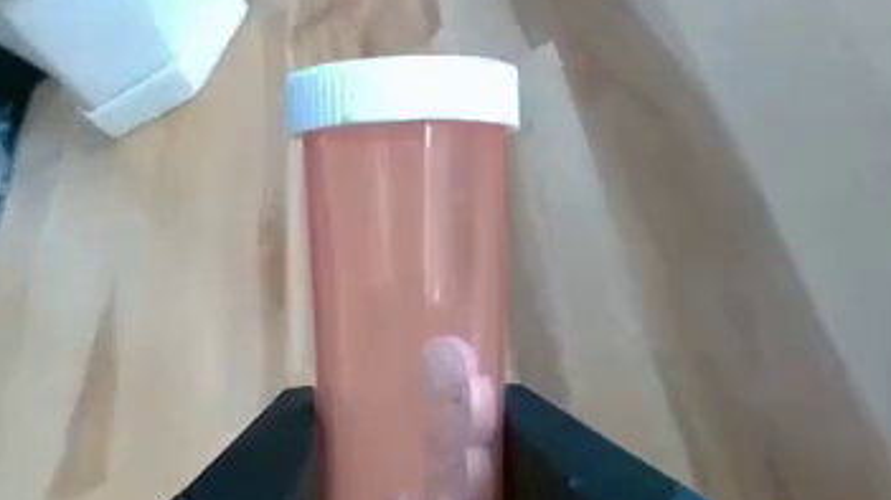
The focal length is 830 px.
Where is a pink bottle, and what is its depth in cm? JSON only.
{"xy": [404, 123], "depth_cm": 8.7}
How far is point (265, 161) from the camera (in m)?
0.402
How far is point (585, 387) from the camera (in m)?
0.250
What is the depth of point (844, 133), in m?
0.246
